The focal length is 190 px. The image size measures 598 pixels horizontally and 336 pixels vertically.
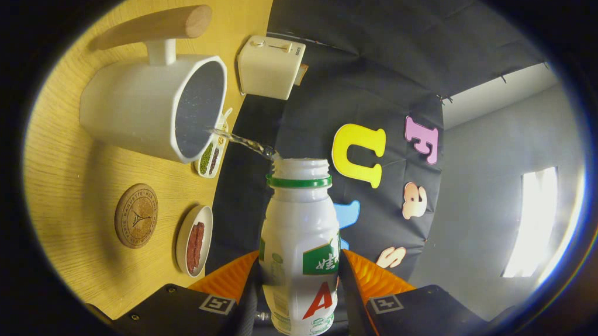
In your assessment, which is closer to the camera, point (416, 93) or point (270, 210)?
point (270, 210)

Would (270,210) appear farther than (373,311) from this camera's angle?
Yes

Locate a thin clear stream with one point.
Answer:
(244, 143)

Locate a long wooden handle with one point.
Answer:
(159, 26)

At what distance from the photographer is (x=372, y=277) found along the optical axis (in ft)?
0.29

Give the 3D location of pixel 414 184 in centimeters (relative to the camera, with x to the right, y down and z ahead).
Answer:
(68.9, 10.4, 99.2)

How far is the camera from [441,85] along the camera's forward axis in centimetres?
96.9

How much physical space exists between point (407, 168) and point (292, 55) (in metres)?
0.91

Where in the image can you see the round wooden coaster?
[136,215]

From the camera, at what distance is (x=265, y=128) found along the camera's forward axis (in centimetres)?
85.2

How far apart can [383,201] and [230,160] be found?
79.2 cm

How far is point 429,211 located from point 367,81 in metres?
1.02

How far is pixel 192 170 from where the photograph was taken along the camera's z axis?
407mm

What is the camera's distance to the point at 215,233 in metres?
0.75

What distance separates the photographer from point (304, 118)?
894mm

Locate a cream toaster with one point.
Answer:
(270, 66)

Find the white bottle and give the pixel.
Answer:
[300,251]

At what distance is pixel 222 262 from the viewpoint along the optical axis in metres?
0.73

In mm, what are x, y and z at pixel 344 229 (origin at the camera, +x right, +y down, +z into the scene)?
(221, 344, 869)

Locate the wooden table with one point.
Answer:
(72, 192)

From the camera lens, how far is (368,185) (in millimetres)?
923

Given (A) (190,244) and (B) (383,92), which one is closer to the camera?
(A) (190,244)

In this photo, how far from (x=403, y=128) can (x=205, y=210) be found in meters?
1.12
